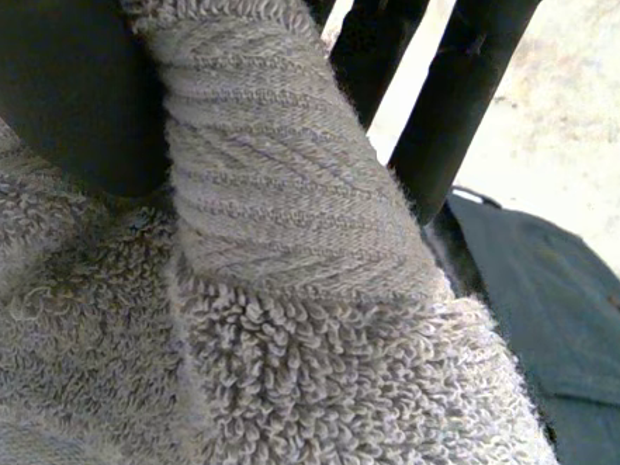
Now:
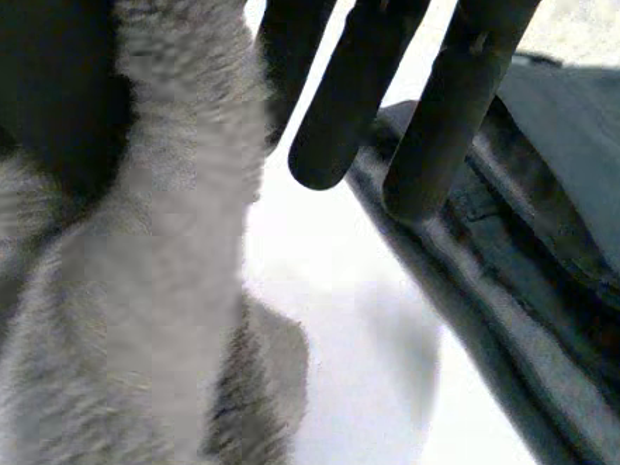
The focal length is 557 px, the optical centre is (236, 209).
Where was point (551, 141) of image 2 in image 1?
[484, 258]
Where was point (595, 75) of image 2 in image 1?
[520, 218]
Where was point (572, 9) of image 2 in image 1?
[520, 156]
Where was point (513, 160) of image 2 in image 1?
[458, 264]
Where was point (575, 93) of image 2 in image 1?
[505, 230]
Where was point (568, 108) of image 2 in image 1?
[498, 239]
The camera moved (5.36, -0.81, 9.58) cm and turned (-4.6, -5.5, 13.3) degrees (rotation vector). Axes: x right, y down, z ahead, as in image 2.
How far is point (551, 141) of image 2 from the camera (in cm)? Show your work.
Match in image 1: (484, 258)
Lens distortion: small
Corrected for the turn = (484, 258) rotated by (4.6, 5.5, -13.3) degrees = (550, 147)
Shift in y = 147 - 141 = 6 px, too small to triangulate
Depth ≈ 18.9 cm
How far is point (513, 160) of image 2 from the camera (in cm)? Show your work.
Match in image 1: (458, 264)
Lens distortion: small
Corrected for the turn = (458, 264) rotated by (4.6, 5.5, -13.3) degrees = (524, 160)
Shift in x = 524 - 513 = 11 px
Pixels from centre = 524 - 236 = 288 px
Depth = (focal length · move right - pixels from centre · move ahead) / shift = (557 · 5.36 - 288 · 9.58) / 11 = (2985.52 - 2759.04) / 11 = 226.48 / 11 = 20.6 cm
